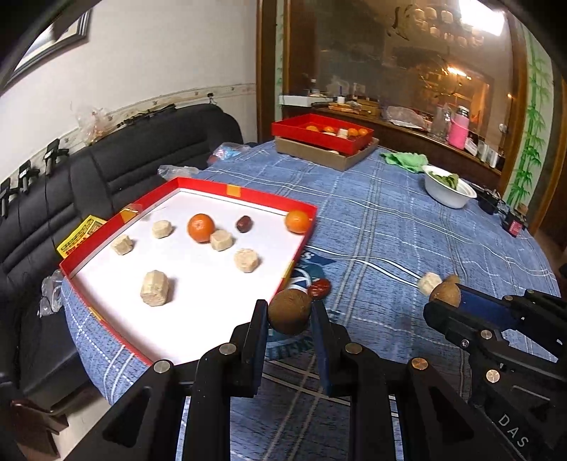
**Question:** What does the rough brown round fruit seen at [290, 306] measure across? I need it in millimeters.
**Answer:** Around 22 millimeters

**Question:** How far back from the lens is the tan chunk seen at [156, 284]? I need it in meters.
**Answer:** Around 0.178 meters

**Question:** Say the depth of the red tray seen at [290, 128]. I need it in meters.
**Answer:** Around 0.509 meters

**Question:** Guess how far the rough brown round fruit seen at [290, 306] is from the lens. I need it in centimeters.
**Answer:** Around 11.1 centimeters

